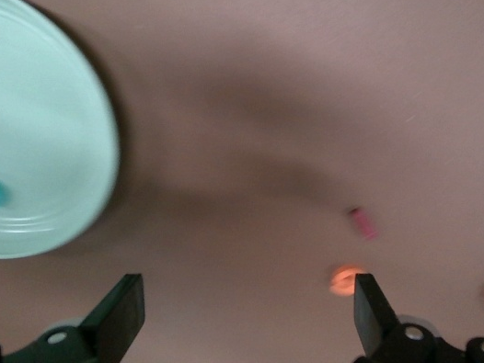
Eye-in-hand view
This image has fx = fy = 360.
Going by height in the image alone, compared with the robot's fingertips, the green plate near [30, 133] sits higher.
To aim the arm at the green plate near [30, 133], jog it 0.166 m left and 0.063 m up.
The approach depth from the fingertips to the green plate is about 0.100 m.
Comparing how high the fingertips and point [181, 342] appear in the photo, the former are higher.
